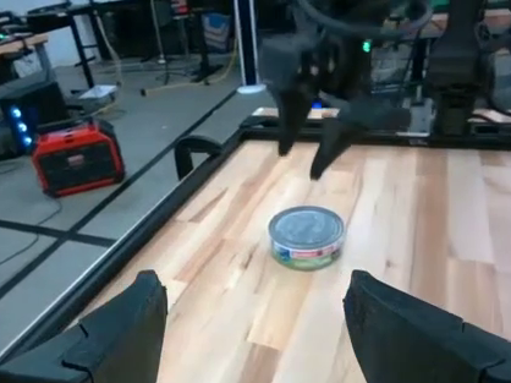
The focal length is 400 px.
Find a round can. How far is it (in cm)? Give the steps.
Position in the image: (307, 226)
Edge pixels: (270, 237), (344, 237)
Span in pixels = 344 - 270 = 74 px
True span: about 8.3 cm
Depth = focal length * true span / span in pixels = 400 * 8.3 / 74 = 44.9 cm
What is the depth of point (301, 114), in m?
0.45
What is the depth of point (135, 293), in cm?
9.0
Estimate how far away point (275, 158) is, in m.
0.71
